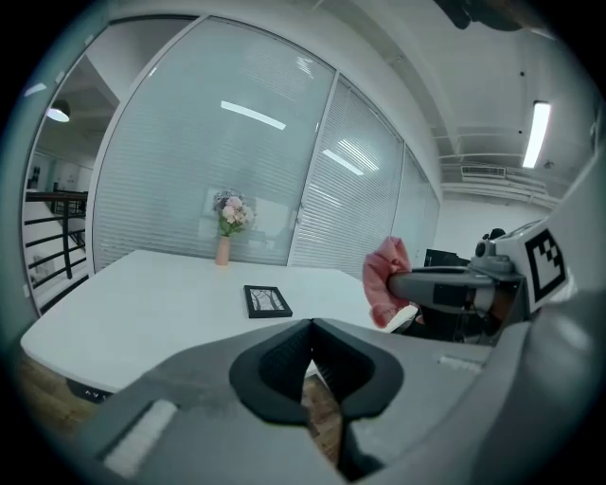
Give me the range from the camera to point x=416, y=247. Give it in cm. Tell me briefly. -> Point x=416, y=247 lies at roughly 183.8cm from the camera.
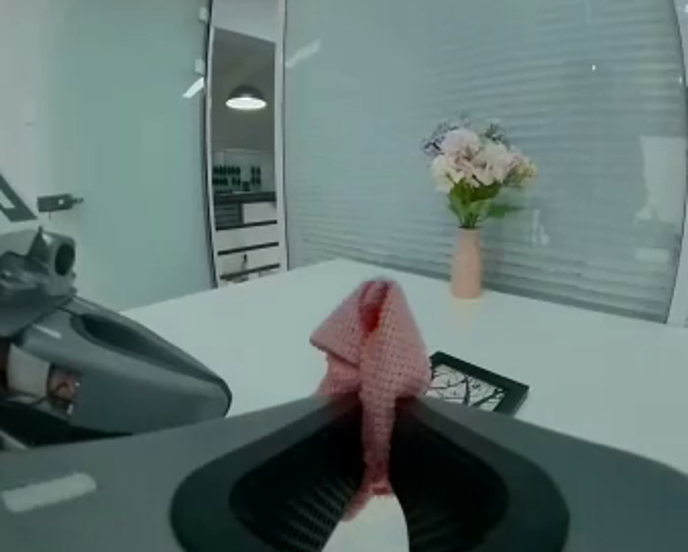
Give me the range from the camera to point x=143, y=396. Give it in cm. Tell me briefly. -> Point x=143, y=396 lies at roughly 12.2cm from the camera.
